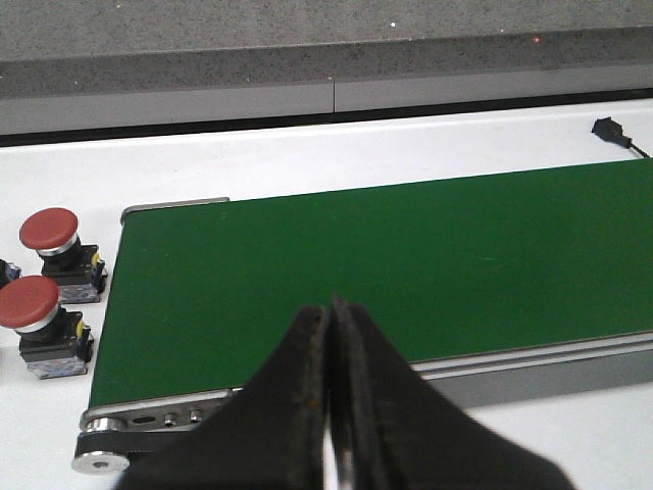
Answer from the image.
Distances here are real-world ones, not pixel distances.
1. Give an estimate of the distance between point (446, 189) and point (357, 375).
0.321 m
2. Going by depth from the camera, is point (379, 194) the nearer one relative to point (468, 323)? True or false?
false
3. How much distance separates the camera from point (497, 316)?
0.306 m
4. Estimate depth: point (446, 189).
0.387 m
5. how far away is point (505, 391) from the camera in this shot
0.328 m
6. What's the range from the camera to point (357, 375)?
0.081 m
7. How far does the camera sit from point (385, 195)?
0.382 m
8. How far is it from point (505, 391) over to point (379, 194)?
0.162 m
